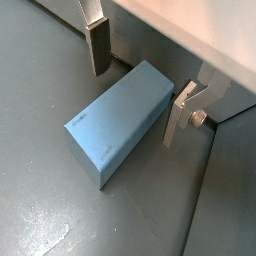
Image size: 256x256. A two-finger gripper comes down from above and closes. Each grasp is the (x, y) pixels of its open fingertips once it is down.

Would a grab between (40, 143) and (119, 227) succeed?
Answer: No

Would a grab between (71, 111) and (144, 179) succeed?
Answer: Yes

